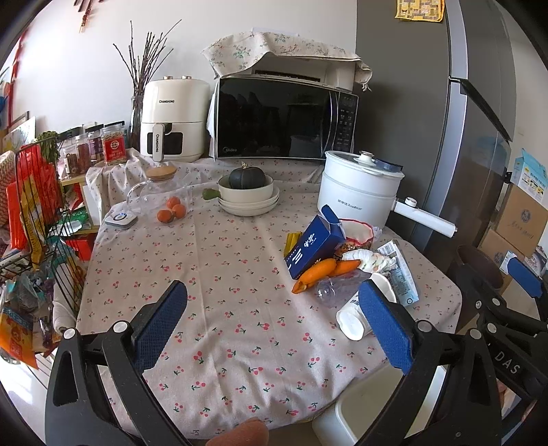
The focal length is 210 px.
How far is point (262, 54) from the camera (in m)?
0.412
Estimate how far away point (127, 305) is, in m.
0.270
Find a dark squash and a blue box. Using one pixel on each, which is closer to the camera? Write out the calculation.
Dark squash: at (244, 177), depth ≈ 55.1 cm
Blue box: at (322, 237), depth ≈ 31.4 cm
Compare the depths: 31.4 < 55.1
Closer: blue box
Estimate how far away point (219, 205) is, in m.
0.587
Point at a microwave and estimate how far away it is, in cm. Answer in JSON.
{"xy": [265, 116], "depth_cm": 56.8}
